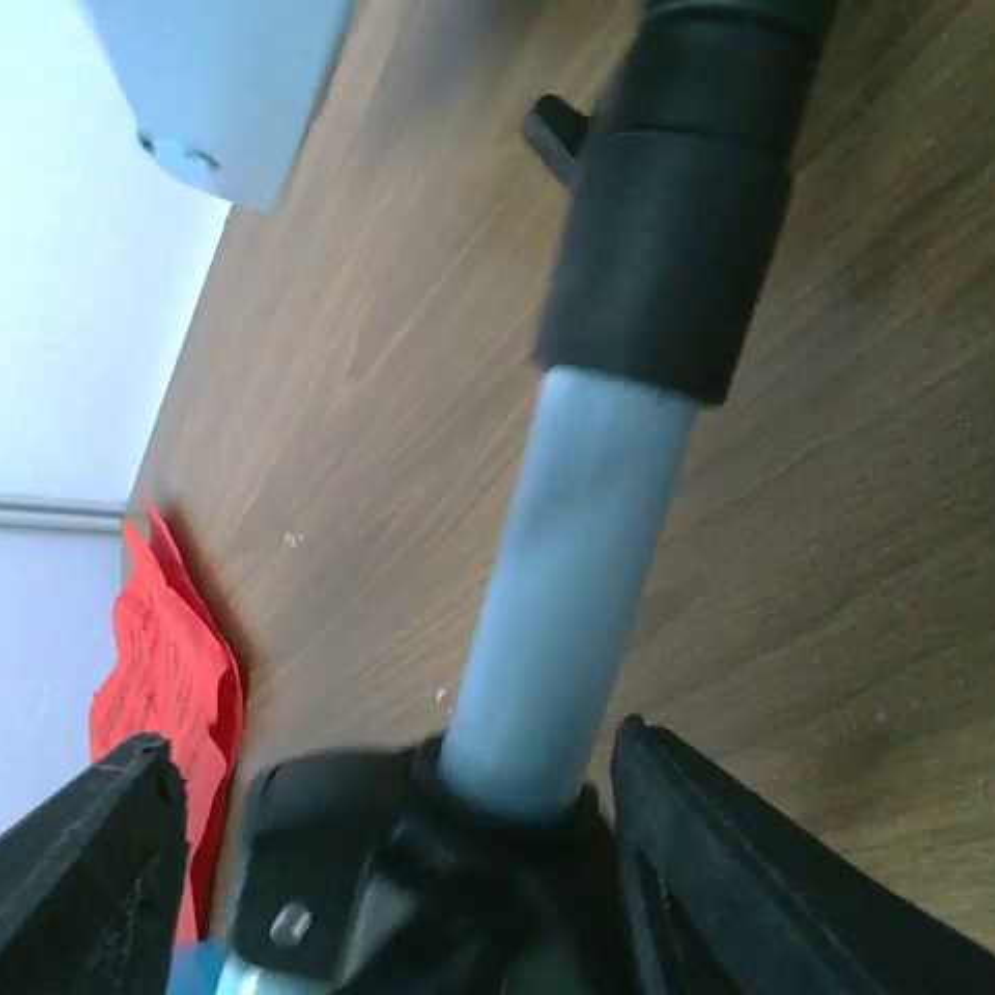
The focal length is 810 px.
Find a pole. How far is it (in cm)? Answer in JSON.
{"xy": [579, 562], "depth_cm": 10.2}
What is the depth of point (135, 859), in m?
0.079
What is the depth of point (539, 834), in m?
0.104
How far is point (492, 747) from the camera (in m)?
0.106
